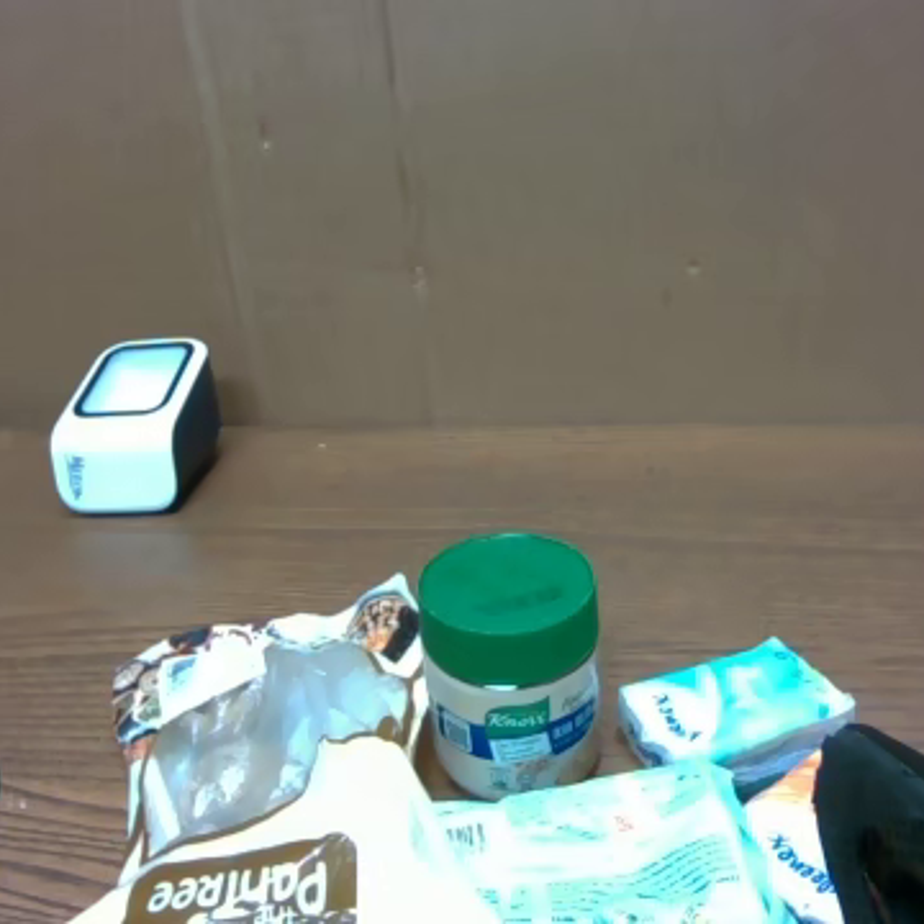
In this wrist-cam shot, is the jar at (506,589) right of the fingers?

yes

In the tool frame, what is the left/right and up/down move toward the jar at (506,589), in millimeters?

right by 29 millimeters, down by 95 millimeters

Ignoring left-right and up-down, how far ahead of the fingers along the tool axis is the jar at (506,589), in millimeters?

about 180 millimeters

